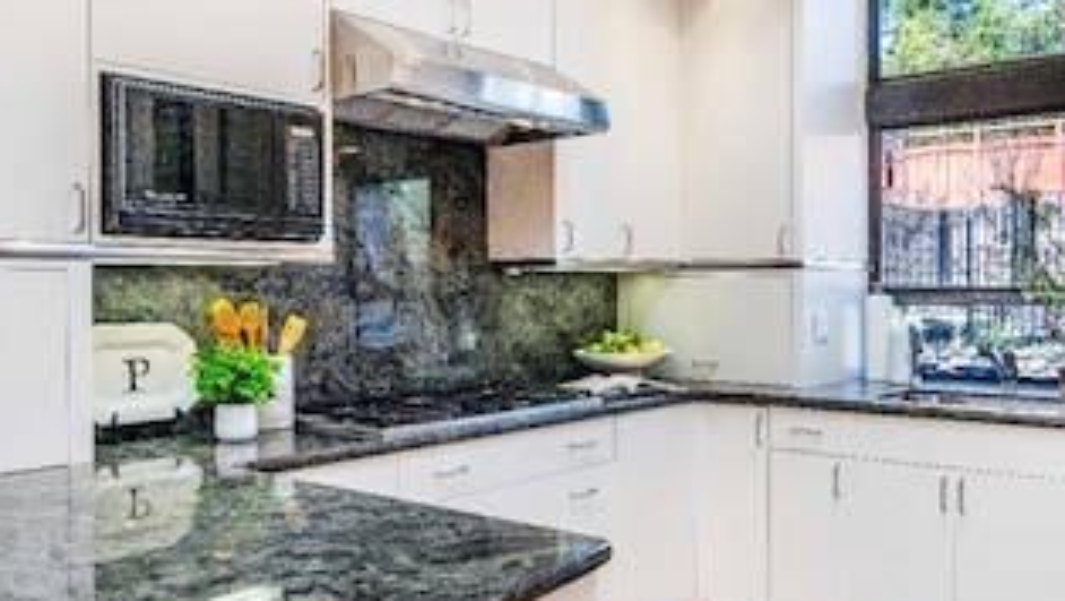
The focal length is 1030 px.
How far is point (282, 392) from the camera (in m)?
2.807
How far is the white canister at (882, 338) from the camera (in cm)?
413.7
